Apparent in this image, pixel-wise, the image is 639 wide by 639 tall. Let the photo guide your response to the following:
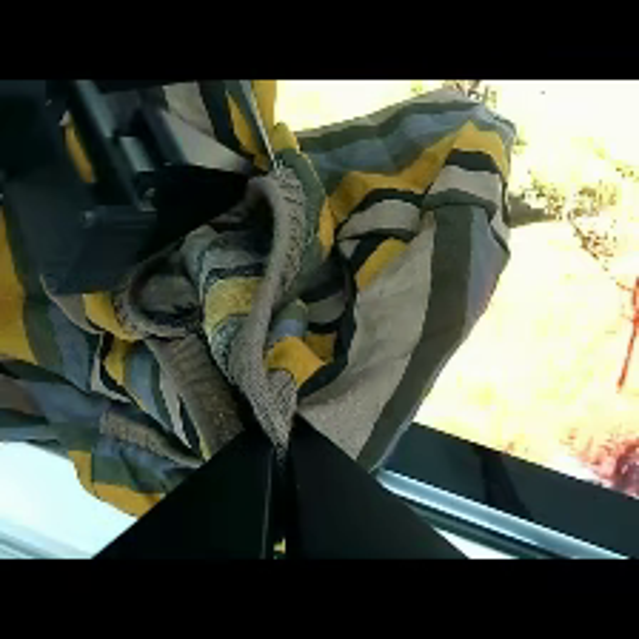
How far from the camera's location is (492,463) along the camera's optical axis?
41.3 centimetres

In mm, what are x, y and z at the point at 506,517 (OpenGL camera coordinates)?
(144, -104, -413)

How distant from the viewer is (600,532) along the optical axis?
40.5cm

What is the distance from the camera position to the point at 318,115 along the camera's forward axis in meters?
0.41

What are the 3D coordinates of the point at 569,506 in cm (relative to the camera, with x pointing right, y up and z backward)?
(18.1, -9.5, -40.6)

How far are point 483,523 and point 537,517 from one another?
0.03 m

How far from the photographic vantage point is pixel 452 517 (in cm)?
42.1

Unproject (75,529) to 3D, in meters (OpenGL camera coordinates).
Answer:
(-0.152, -0.132, -0.493)

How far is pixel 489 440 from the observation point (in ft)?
1.35

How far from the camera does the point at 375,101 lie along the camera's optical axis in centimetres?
39.7

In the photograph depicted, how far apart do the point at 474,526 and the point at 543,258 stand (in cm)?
17.2

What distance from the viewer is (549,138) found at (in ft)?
1.24

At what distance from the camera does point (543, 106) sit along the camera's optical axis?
0.38 metres

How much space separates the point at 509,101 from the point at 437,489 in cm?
23.9

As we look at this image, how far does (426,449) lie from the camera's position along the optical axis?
1.378 ft
